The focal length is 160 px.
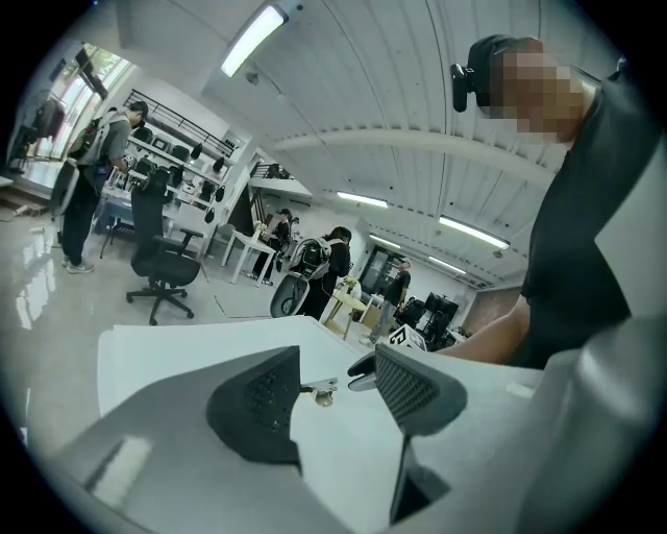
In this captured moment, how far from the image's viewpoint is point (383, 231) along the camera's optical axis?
4701mm

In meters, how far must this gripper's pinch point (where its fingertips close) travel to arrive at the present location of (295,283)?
1.327

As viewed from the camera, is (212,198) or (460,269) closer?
(212,198)

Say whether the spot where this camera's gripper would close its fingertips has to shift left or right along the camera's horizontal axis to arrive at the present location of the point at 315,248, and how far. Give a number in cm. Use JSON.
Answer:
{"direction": "left", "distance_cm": 18.4}

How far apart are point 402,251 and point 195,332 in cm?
461.0

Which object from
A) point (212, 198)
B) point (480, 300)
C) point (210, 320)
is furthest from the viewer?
point (480, 300)

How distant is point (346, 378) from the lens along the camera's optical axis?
0.467m

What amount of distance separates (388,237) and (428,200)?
1.922 m

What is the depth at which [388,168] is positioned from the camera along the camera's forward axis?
2.313 m

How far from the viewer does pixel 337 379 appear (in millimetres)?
426

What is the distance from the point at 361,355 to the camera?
2.150 feet

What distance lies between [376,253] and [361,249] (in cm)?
46.4

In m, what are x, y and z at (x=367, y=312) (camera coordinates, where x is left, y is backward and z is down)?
(-0.785, -3.672, 1.075)

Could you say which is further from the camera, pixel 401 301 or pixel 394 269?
pixel 394 269

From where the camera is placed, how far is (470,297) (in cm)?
369.9

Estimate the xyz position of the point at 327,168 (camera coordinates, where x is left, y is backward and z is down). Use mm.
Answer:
(151, -3143, -2185)

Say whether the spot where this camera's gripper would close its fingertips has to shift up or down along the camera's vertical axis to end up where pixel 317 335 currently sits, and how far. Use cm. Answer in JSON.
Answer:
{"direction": "down", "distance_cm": 24.5}

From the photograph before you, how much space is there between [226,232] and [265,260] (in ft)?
3.438

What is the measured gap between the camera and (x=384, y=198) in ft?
10.961

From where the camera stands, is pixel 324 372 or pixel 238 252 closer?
pixel 324 372

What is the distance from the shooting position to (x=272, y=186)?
16.401 feet

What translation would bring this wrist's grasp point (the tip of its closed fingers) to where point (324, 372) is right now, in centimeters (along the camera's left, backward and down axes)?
(4.0, -33.7, 28.1)

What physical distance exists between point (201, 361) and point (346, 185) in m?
4.008

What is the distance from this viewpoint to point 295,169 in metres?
3.572

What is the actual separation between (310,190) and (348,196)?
1.705m

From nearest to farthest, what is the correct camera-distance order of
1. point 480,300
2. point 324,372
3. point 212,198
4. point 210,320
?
point 324,372
point 210,320
point 212,198
point 480,300

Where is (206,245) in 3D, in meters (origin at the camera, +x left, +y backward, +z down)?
(2.433, -2.520, -0.420)
